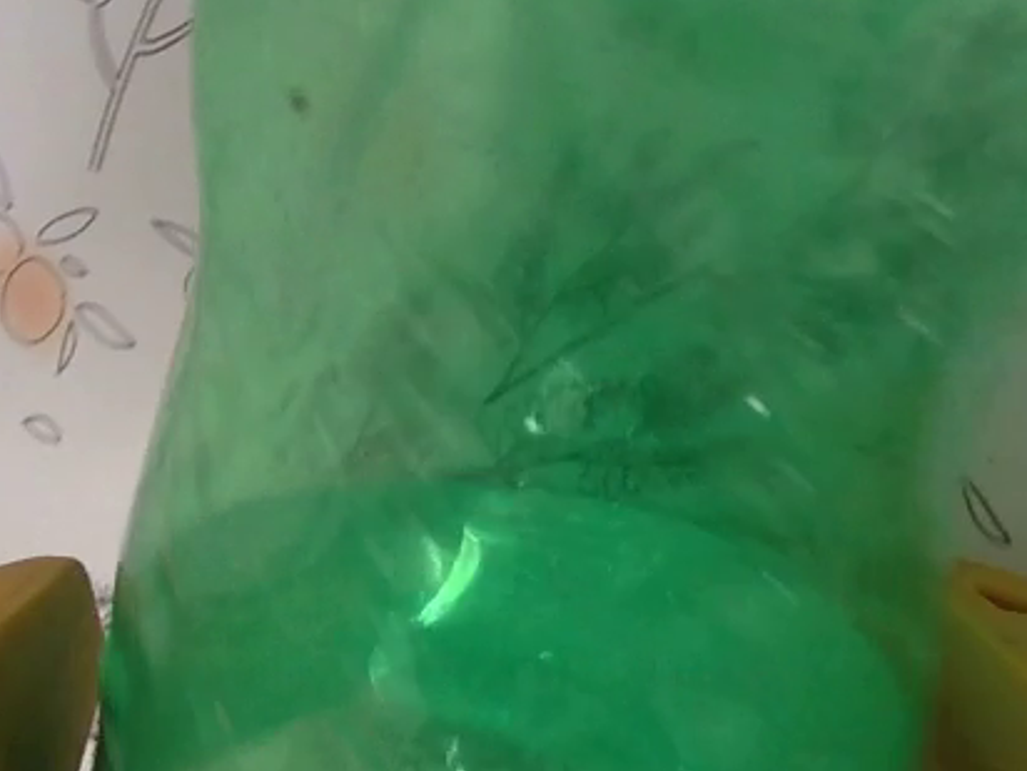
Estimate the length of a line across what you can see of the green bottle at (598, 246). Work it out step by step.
Real span ~ 9.1 cm
Opposite edges: (204, 193), (1024, 304)
Apparent span = sqrt((1024 - 204)**2 + (304 - 193)**2) = 827 px
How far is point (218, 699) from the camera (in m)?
0.077
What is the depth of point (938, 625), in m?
0.080
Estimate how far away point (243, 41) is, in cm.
11.7
